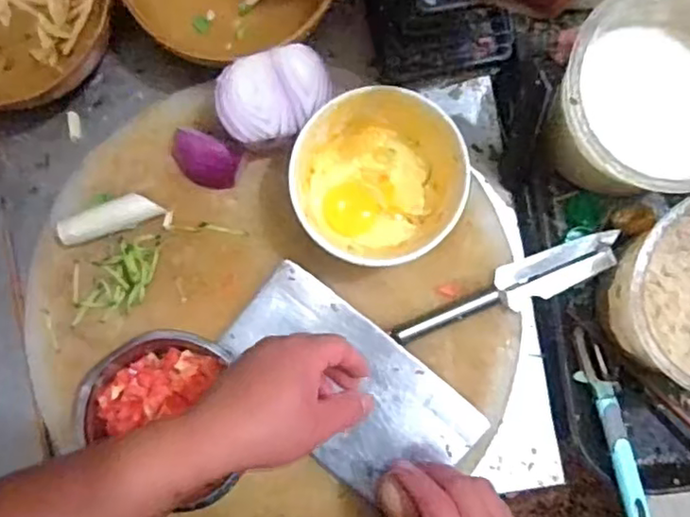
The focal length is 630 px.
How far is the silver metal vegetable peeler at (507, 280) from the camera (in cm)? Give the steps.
Endpoints: (392, 332), (614, 250)
Actual size ~ 19.8 cm
Size in the image = sqrt((614 - 392)**2 + (332 - 250)**2) = 237 px
Distance = focal length * actual size / size in the image = 630 * 19.8 / 237 = 52.6 cm
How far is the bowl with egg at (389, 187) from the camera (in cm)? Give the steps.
Endpoints: (286, 176), (470, 176)
Actual size ~ 15.0 cm
Size in the image = 470 - 286 = 184 px
Distance = focal length * actual size / size in the image = 630 * 15.0 / 184 = 51.4 cm
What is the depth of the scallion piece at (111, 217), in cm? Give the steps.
Endpoints: (57, 239), (157, 203)
Actual size ~ 9.1 cm
Size in the image = sqrt((157 - 57)**2 + (239 - 203)**2) = 106 px
Distance = focal length * actual size / size in the image = 630 * 9.1 / 106 = 54.1 cm
